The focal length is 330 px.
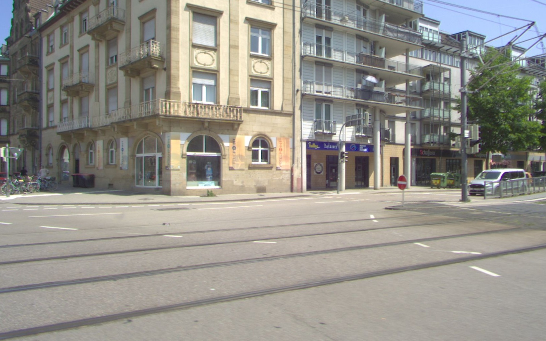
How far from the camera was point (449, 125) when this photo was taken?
35.9 metres

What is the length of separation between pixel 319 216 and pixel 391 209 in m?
3.47

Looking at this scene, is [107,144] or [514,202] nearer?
[514,202]

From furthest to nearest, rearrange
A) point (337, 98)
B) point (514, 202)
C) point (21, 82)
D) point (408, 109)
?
point (21, 82)
point (408, 109)
point (337, 98)
point (514, 202)

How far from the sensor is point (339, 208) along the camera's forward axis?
14044mm

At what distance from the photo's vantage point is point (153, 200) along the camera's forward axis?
61.2 feet

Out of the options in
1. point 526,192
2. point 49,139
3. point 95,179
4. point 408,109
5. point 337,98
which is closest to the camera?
point 526,192

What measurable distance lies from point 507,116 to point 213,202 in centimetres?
2863

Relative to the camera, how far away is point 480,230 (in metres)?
8.35

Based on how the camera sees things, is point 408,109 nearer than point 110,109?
No

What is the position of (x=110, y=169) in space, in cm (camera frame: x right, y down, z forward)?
(-1228, -10, 2561)

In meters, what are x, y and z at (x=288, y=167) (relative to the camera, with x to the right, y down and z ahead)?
(1.13, -0.22, 23.95)

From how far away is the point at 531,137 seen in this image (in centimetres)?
3021

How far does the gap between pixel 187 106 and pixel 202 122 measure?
131 cm

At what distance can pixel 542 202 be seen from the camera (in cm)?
1569

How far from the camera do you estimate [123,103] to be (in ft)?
80.5

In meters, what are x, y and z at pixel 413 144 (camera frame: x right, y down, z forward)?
(15.28, -2.68, 35.42)

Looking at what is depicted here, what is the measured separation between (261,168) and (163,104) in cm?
752

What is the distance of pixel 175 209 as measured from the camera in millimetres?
14612

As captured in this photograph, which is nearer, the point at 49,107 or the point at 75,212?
the point at 75,212

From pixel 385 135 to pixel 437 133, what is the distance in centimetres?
1153

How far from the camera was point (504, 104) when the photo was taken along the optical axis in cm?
3059

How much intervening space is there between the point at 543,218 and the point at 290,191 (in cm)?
1540
